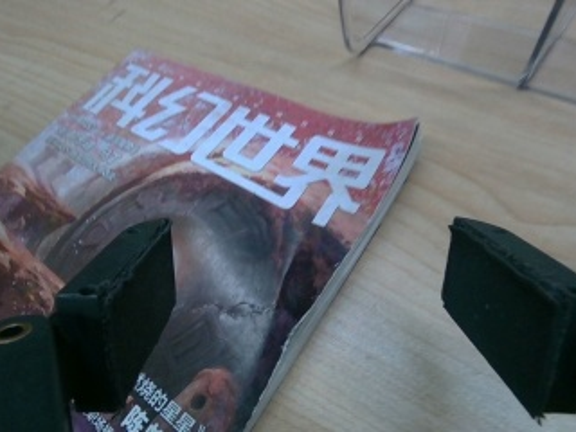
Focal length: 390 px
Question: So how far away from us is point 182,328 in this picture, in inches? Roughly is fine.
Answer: About 5 in.

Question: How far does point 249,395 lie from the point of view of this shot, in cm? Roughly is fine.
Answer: About 12 cm.

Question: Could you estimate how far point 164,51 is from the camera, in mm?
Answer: About 246 mm.

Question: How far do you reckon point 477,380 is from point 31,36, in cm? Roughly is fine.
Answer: About 35 cm.

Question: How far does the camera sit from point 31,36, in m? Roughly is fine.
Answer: About 0.29 m.

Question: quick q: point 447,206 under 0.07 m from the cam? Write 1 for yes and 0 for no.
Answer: 0

